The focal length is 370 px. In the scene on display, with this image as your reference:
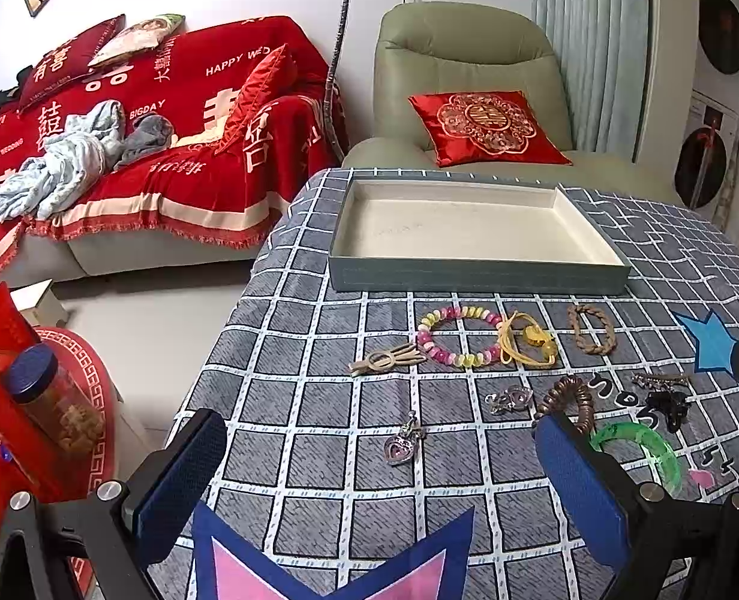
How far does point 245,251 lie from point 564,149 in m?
1.227

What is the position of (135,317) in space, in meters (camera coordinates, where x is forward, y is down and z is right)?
(1.152, 0.062, -0.852)

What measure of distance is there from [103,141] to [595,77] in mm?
1912

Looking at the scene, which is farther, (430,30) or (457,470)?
(430,30)

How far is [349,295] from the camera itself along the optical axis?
0.325m

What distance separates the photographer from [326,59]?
1500 millimetres

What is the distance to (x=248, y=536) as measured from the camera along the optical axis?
0.523ft

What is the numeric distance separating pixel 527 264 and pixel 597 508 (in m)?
0.260

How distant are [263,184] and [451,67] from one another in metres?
0.830

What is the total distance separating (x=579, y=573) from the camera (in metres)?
0.129

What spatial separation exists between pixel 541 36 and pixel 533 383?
5.140 feet

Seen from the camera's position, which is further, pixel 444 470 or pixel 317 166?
pixel 317 166

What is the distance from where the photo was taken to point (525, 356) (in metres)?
0.241

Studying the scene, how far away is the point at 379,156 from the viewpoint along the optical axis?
84.9 centimetres

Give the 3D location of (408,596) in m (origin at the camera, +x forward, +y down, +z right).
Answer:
(0.134, 0.141, 0.018)

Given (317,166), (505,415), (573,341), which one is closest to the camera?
(505,415)

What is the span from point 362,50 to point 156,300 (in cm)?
142.8

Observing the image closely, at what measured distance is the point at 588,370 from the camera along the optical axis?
24.1 cm

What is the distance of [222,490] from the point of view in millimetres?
182

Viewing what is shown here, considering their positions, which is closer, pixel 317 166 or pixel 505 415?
pixel 505 415

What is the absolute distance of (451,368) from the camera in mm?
253

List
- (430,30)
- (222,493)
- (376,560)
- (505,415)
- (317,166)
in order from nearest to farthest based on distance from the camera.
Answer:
1. (376,560)
2. (222,493)
3. (505,415)
4. (317,166)
5. (430,30)

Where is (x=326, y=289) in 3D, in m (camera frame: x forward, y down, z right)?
(0.336, -0.009, -0.039)
